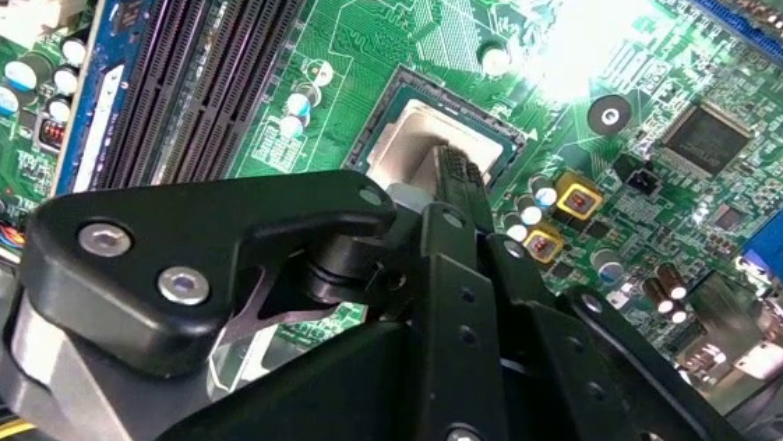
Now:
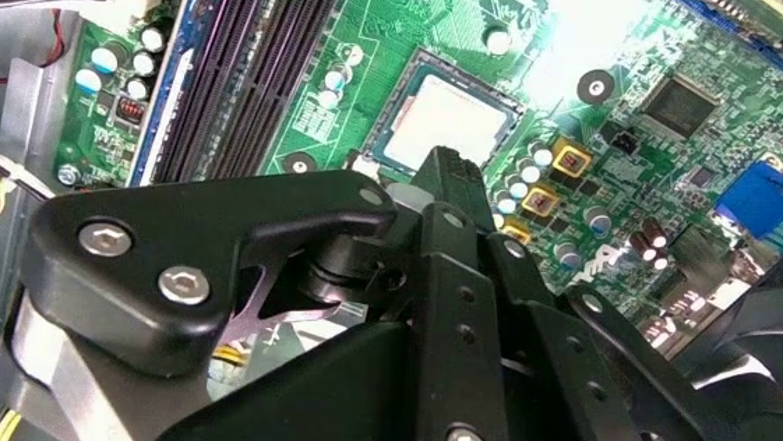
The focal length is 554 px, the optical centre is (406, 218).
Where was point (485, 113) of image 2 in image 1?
[478, 144]
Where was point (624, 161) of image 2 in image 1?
[640, 199]
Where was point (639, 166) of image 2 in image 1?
[657, 206]
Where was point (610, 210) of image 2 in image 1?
[621, 254]
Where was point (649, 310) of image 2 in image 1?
hidden
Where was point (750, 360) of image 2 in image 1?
out of view
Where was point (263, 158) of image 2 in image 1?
hidden
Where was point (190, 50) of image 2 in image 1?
[119, 67]
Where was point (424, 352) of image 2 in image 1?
on the gripper
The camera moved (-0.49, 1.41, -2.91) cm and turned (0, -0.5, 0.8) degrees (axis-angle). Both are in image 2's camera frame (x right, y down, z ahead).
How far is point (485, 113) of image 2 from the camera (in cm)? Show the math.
Same point in image 1: (478, 144)
Lens distortion: small
Without the rotation = (478, 144) rotated by (0, 0.5, -0.8) degrees = (482, 143)
Parallax in y = 143 - 113 = 30 px
Pixels from centre = 143 - 218 = -75 px
Depth = (focal length × move down - pixels from centre × move ahead) / parallax = (554 × 1.41 - (-75) × (-2.91)) / 30 = (781.14 - 218.25) / 30 = 562.89 / 30 = 18.8 cm
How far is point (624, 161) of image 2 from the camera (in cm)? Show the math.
Same point in image 1: (640, 199)
Lens distortion: small
Without the rotation = (640, 199) rotated by (0, 0.5, -0.8) degrees = (645, 196)
Parallax in y = 196 - 161 = 35 px
Pixels from centre = 196 - 218 = -22 px
Depth = (focal length × move down - pixels from centre × move ahead) / parallax = (554 × 1.41 - (-22) × (-2.91)) / 35 = (781.14 - 64.02) / 35 = 717.12 / 35 = 20.5 cm
